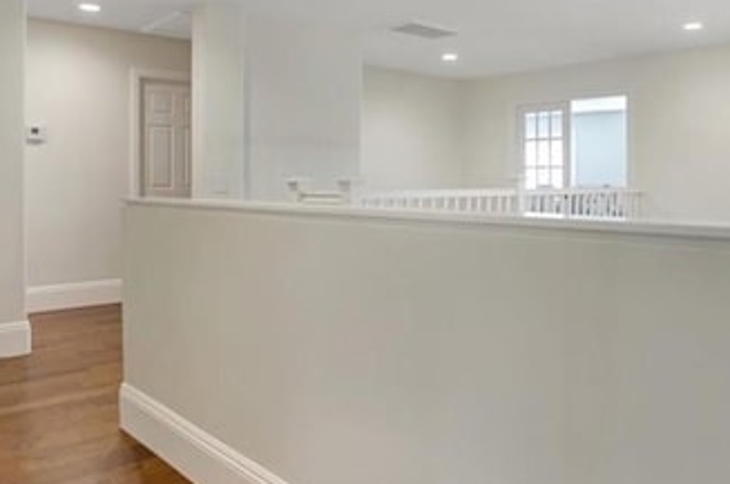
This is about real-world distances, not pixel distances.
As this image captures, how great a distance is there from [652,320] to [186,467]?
2.02 meters

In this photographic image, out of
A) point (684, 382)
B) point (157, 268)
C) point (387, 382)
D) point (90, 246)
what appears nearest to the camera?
point (684, 382)

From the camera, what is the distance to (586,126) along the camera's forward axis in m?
9.97

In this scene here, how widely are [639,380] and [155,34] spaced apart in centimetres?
593

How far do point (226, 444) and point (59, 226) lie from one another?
412cm

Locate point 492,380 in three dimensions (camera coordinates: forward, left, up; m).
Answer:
(1.43, -0.29, -0.30)

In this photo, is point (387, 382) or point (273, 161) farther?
point (273, 161)

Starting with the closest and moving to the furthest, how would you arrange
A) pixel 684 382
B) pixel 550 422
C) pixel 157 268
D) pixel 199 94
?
pixel 684 382 → pixel 550 422 → pixel 157 268 → pixel 199 94

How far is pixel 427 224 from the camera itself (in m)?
1.57

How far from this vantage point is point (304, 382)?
6.52ft

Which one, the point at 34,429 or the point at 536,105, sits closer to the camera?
the point at 34,429

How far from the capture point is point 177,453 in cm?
265

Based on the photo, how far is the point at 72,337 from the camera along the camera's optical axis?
4809 mm

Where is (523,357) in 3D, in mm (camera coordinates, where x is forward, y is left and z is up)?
(1357, -339, -243)

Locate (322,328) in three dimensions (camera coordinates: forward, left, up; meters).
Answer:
(1.91, 0.12, -0.25)

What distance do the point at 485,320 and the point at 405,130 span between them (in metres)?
6.88

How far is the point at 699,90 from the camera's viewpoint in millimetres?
6209

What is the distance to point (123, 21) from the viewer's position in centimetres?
559

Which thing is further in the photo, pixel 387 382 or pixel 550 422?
pixel 387 382

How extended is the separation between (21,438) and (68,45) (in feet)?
12.6

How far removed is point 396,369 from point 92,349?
135 inches

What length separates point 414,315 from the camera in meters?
1.62

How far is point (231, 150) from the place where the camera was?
525 cm
